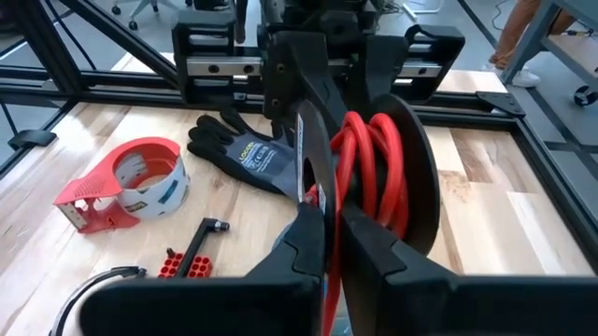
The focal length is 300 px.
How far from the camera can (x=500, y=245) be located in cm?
34.2

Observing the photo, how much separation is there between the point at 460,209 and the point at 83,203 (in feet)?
1.436

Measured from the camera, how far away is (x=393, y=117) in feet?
0.394

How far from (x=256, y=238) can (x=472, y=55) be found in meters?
2.571

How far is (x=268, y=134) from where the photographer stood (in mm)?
458

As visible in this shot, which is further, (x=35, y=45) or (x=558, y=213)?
(x=35, y=45)

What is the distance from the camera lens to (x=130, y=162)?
0.368 meters

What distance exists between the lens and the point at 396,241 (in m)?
0.073

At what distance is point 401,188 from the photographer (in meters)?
0.108

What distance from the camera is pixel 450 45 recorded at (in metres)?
0.201

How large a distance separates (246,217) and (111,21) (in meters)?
0.335

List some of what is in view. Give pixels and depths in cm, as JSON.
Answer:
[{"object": "small spool", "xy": [410, 177], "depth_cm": 10.8}]

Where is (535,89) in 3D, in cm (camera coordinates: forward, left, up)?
(197.0, -157.0, 50.2)

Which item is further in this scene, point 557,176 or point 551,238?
point 557,176

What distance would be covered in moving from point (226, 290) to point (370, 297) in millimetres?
43

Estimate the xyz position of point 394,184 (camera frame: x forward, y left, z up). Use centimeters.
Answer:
(10.1, -3.2, -0.6)

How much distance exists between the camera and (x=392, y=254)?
0.066 meters

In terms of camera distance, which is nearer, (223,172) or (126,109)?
(223,172)
